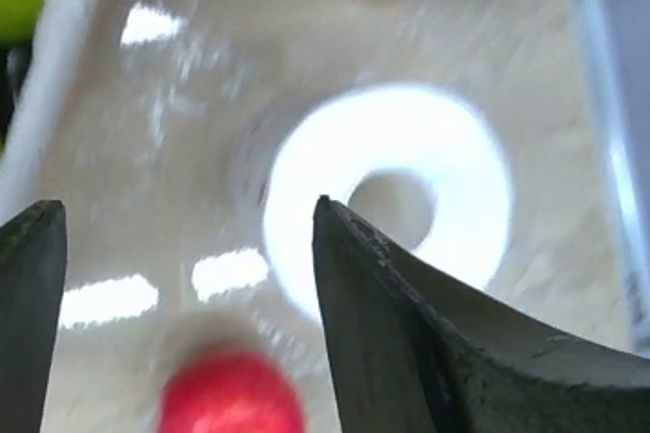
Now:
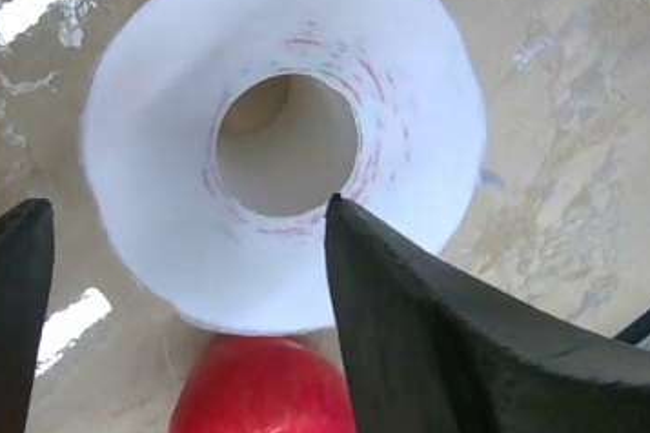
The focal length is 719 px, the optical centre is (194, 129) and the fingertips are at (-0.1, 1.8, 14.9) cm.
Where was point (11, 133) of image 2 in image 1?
[156, 129]
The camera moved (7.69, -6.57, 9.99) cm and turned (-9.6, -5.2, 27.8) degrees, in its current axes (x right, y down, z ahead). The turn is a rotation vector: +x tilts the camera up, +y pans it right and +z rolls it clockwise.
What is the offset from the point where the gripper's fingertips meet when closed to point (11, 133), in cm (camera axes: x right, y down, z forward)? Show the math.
Match in image 1: (156, 129)
Lens distortion: small
Corrected for the turn = (156, 129) rotated by (9.6, 5.2, -27.8) degrees = (194, 15)
Parallax in x = 194 - 11 = 183 px
Pixels from centre = 194 - 194 = 0 px
Depth = (focal length * move right - pixels from centre * move ahead) / parallax = (719 * 7.69 - 0 * 9.99) / 183 = (5529.11 - 0) / 183 = 5529.11 / 183 = 30.2 cm
Right of the camera = (x - centre x) * depth / focal length = (11 - 194) * 30.2 / 719 = -7.7 cm
Down from the camera = (y - centre y) * depth / focal length = (133 - 129) * 30.2 / 719 = 0.2 cm
Offset = (right, down, depth) - fingertips = (-7.7, 0.2, 30.2) - (-0.1, 1.8, 14.9) = (-7.6, -1.6, 15.3) cm
If I closed now, would that point be between the fingertips? no
